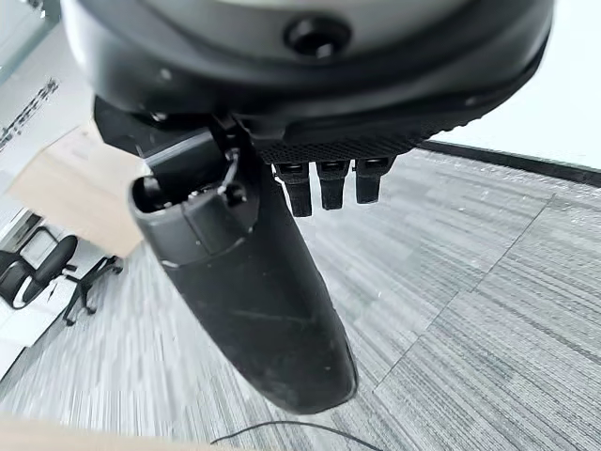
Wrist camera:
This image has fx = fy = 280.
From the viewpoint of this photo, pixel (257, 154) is 7 centimetres away.
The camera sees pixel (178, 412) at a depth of 97 centimetres.
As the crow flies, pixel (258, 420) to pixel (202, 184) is 88 centimetres.
